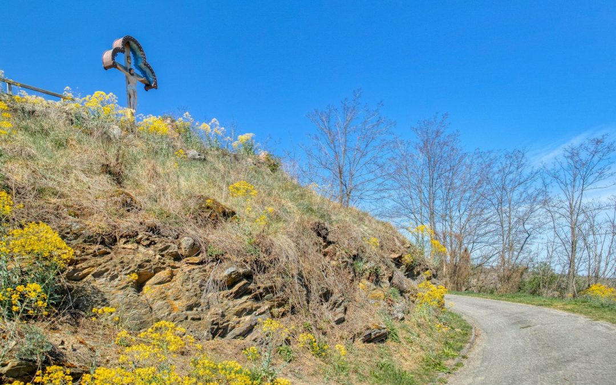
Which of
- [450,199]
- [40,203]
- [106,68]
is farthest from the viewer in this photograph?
[450,199]

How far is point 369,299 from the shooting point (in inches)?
291

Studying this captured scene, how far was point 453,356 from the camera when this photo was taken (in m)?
6.91

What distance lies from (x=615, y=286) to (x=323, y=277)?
941 inches

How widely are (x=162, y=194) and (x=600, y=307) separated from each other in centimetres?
1370

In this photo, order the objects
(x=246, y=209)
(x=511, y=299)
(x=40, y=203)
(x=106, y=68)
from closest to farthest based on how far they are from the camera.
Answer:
(x=40, y=203)
(x=246, y=209)
(x=106, y=68)
(x=511, y=299)

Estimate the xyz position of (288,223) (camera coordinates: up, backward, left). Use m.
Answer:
(-0.68, -7.17, 0.42)

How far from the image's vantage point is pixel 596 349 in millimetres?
6695

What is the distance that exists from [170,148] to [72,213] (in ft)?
16.0

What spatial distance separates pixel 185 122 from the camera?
11484 mm

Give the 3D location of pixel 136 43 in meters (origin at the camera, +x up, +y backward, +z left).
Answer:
(4.99, -10.83, 5.76)

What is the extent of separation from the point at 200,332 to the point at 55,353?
1.80 meters

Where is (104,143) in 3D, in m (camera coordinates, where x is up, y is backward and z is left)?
(1.15, -7.57, 4.77)

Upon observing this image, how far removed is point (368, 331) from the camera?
6301mm

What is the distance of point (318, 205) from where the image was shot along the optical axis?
9492mm

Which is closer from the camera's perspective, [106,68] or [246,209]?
[246,209]

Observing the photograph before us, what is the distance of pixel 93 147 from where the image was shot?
277 inches

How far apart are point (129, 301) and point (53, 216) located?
1.65 metres

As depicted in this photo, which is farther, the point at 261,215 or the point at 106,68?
the point at 106,68

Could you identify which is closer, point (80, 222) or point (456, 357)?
point (80, 222)

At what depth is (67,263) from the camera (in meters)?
3.97

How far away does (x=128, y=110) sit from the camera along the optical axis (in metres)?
9.81

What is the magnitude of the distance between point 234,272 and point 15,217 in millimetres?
2967
